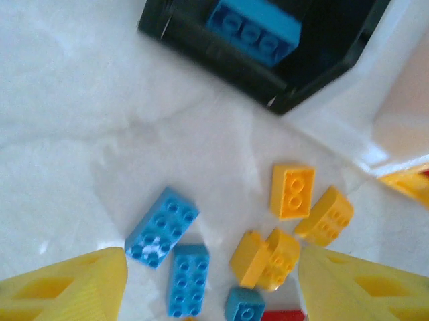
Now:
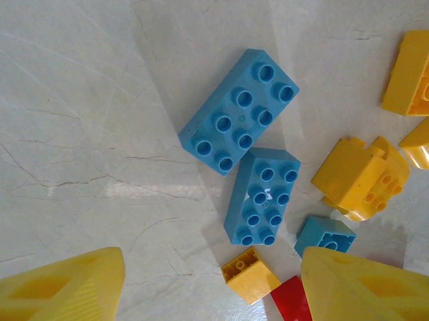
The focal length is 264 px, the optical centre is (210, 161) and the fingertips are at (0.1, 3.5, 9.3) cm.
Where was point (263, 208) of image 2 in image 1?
[186, 289]
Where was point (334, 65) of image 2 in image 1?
[229, 188]
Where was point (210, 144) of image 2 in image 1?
[140, 253]
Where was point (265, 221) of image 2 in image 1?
[190, 298]
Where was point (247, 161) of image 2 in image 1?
[173, 256]
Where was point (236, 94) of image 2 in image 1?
[156, 220]
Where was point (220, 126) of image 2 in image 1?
[147, 240]
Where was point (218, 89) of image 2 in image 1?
[148, 212]
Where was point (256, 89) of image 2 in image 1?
[168, 216]
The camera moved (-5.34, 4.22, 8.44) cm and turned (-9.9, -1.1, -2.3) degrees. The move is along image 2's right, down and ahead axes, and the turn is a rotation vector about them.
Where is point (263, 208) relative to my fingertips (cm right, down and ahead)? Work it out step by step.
Same point in image 1: (186, 289)
Lens distortion: small
Without the rotation = (186, 289) rotated by (9.9, 1.1, 2.3) degrees = (189, 236)
Shift in x = 189 - 263 = -74 px
Pixels from centre = 189 - 210 = -21 px
Depth = (focal length * move right - pixels from centre * move ahead) / shift = (264 * (-5.34) - (-21) * 8.44) / (-74) = (-1409.76 - (-177.24)) / (-74) = -1232.52 / (-74) = 16.7 cm
Right of the camera = (x - centre x) * depth / focal length = (263 - 210) * 16.7 / 264 = 3.4 cm
Down from the camera = (y - centre y) * depth / focal length = (208 - 161) * 16.7 / 264 = 3.0 cm
From the fingertips = (right, down, depth) - fingertips = (3.4, 3.0, 16.7) - (0.1, 3.5, 9.3) = (3.3, -0.5, 7.4) cm
Would the fingertips close on that exact spot? no
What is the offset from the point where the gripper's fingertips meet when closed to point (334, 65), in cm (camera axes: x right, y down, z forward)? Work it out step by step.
Same point in image 1: (229, 188)
Lens distortion: small
Without the rotation = (229, 188) rotated by (9.9, 1.1, 2.3) degrees = (234, 143)
Shift in x = 234 - 334 = -100 px
Pixels from centre = 234 - 210 = 24 px
Depth = (focal length * move right - pixels from centre * move ahead) / shift = (264 * (-5.34) - 24 * 8.44) / (-100) = (-1409.76 - 202.56) / (-100) = -1612.32 / (-100) = 16.1 cm
Right of the camera = (x - centre x) * depth / focal length = (334 - 210) * 16.1 / 264 = 7.6 cm
Down from the camera = (y - centre y) * depth / focal length = (65 - 161) * 16.1 / 264 = -5.9 cm
From the fingertips = (right, down, depth) - fingertips = (7.6, -5.9, 16.1) - (0.1, 3.5, 9.3) = (7.5, -9.4, 6.8) cm
Would the fingertips close on that exact spot? no
